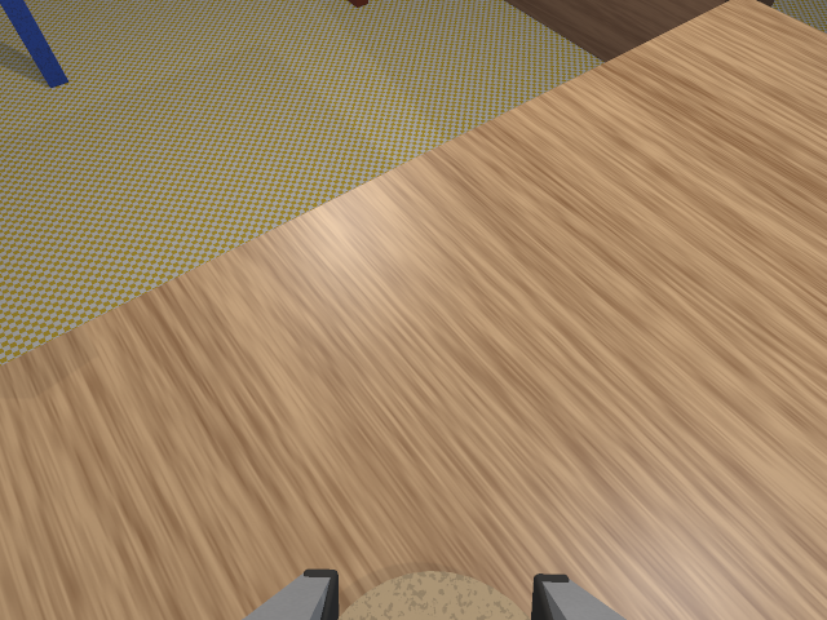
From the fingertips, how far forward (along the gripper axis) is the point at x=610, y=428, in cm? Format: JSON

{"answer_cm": 14.6}

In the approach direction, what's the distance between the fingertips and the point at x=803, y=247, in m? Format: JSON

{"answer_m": 0.233}

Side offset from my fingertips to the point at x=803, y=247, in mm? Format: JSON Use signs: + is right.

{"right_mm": 225}

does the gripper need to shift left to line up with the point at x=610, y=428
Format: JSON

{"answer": false}

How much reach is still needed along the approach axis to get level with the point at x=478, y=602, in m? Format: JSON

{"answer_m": 0.087}

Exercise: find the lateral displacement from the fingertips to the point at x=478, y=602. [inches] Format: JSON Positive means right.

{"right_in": 0.8}

